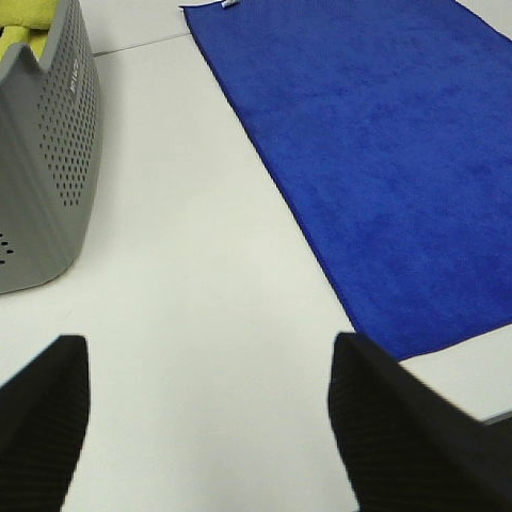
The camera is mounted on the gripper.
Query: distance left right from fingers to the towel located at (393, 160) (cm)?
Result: Right 18.5 cm.
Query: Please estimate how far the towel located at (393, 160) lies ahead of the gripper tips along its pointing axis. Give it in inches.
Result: Around 15.8 in.
